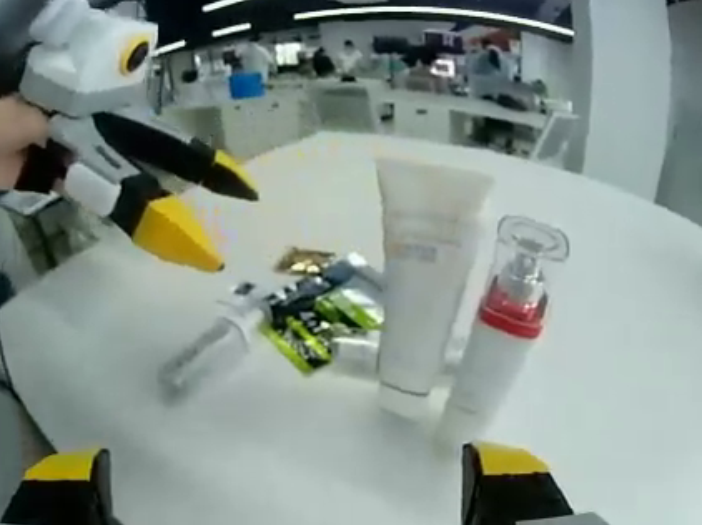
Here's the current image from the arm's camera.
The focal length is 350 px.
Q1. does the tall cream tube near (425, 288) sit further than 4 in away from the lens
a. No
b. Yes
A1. b.

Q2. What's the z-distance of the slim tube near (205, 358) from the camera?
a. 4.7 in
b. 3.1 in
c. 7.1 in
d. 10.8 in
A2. d.

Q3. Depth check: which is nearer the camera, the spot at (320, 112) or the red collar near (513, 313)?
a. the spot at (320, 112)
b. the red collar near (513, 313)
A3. b.

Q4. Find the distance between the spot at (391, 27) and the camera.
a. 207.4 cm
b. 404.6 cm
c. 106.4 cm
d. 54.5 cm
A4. b.

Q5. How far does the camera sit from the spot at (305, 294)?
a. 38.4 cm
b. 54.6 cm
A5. a.

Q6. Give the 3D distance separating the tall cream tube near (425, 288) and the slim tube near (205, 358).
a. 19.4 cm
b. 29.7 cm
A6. a.

